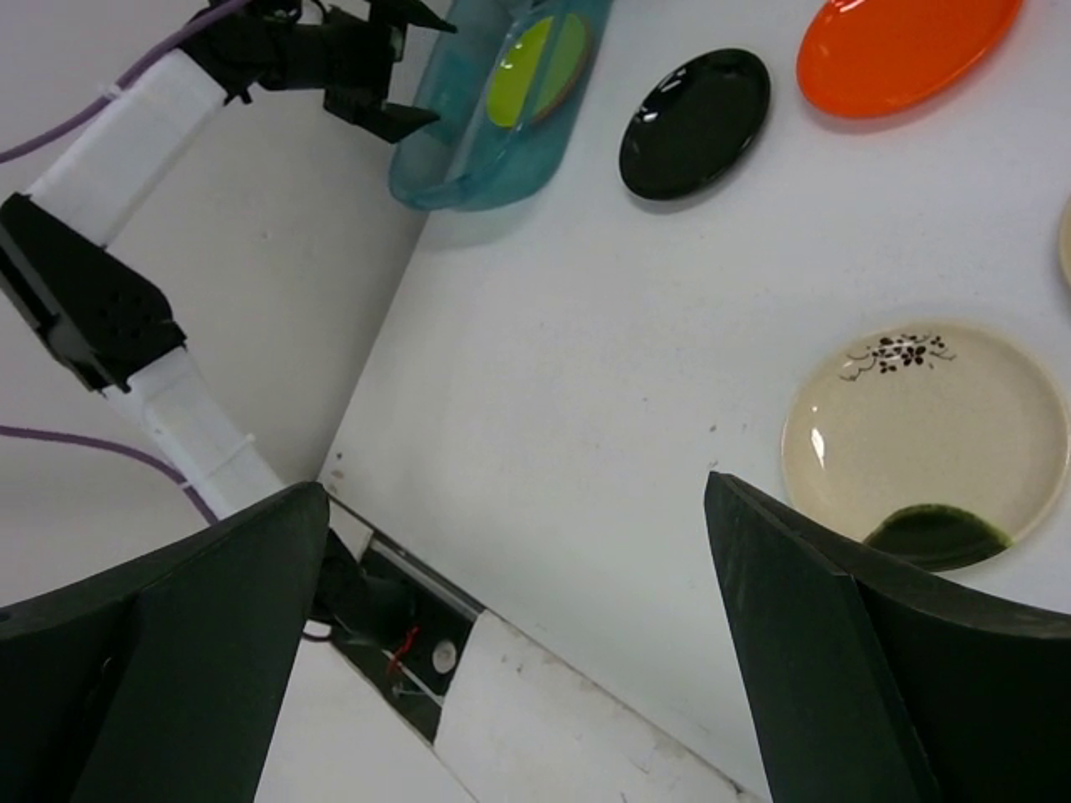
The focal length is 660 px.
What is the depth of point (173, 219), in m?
0.726
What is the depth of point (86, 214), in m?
0.461
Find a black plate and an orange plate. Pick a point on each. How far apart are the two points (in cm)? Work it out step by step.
Black plate: at (700, 117), depth ≈ 58.9 cm
Orange plate: at (876, 57), depth ≈ 48.6 cm
Offset in the image plane ≈ 10.6 cm
Depth offset = 58.9 − 48.6 = 10.3 cm
Total distance = √(offset in the image plane² + depth offset²) = √(10.6² + 10.3²) = 14.8 cm
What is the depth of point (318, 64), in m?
0.589
